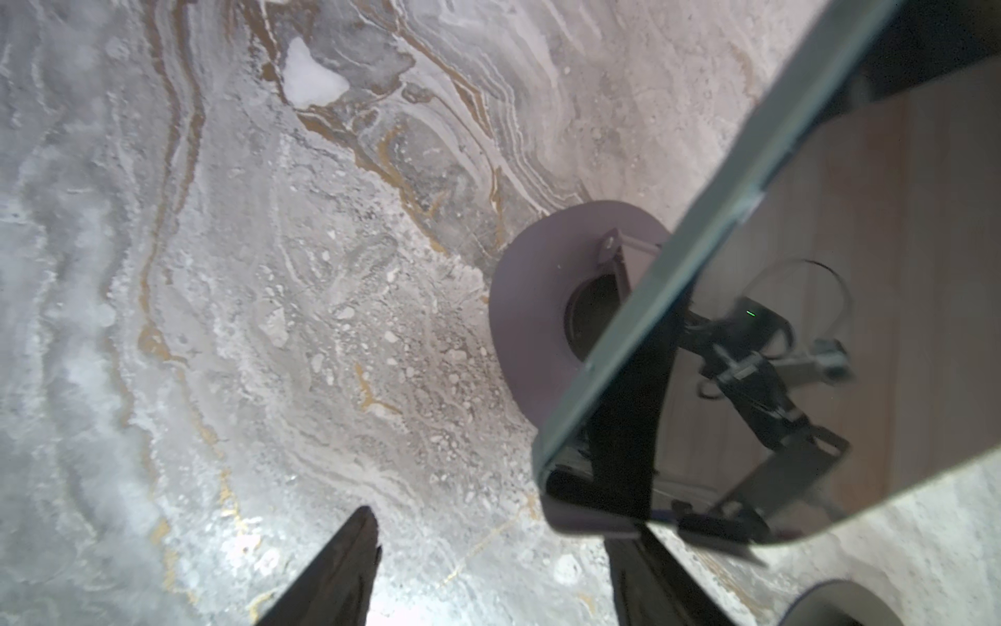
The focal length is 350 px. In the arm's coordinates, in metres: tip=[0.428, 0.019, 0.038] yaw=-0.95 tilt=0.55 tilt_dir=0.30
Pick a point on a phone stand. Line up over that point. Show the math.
Phone stand: at (533, 303)
Spot straight below the gripper: (471, 486)
Error right in the picture ~ 0.022 m
Error up in the picture ~ 0.060 m
Picture right, in the arm's axes = (cos(yaw), sin(yaw)) = (cos(-0.95), sin(-0.95)) = (0.582, -0.813)
Picture up, in the arm's axes = (-sin(yaw), cos(yaw)) = (0.813, 0.582)
Move = error right * picture right + error up * picture up = 0.022 * (0.582, -0.813) + 0.060 * (0.813, 0.582) = (0.062, 0.017) m
Goal = tip + move = (0.428, 0.019) + (0.062, 0.017) = (0.490, 0.036) m
Distance to move = sqrt(0.062**2 + 0.017**2) = 0.064 m
Already lined up (within 0.02 m)? 0.064 >= 0.02, so no
